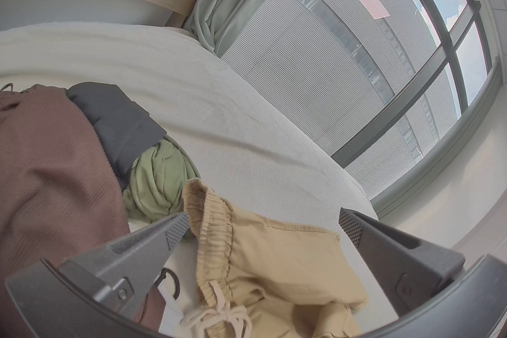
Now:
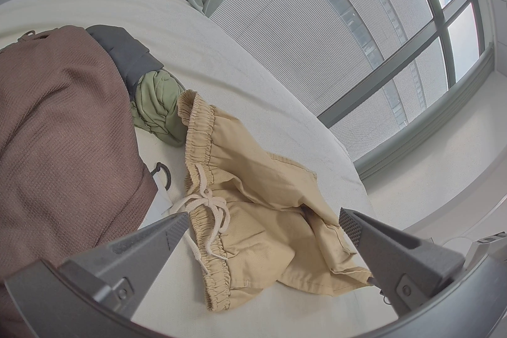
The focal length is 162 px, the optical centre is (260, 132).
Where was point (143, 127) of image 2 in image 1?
[141, 219]
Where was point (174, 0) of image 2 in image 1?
[184, 41]
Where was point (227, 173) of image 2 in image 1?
[247, 284]
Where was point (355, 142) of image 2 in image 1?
[371, 181]
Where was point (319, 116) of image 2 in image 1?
[334, 156]
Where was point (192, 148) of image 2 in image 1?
[206, 270]
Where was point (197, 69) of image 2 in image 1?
[207, 125]
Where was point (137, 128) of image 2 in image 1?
[135, 221]
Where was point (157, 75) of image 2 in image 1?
[157, 154]
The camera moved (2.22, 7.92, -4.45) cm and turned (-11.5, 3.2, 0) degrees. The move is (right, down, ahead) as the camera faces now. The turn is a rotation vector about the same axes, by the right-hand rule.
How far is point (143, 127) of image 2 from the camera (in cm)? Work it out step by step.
In image 1: (141, 219)
Lens distortion: too large to triangulate
Estimated depth ≈ 20.3 cm
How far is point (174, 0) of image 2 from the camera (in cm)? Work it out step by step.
In image 1: (184, 41)
Lens distortion: too large to triangulate
Estimated depth ≈ 61.1 cm
